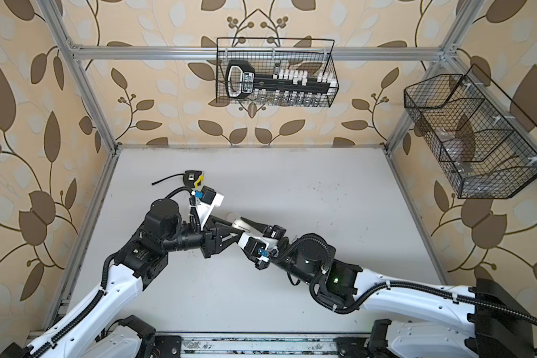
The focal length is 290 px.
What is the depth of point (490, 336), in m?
0.40
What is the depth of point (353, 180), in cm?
111.0
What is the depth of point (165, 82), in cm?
103.2
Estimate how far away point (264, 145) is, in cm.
126.2
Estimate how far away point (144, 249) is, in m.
0.58
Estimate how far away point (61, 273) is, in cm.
93.5
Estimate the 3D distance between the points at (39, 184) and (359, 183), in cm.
106.1
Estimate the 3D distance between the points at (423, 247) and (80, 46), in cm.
127.4
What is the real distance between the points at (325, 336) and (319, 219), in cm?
36.7
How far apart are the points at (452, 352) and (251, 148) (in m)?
0.91
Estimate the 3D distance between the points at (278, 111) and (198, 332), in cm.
79.8
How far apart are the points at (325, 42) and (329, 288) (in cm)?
73.4
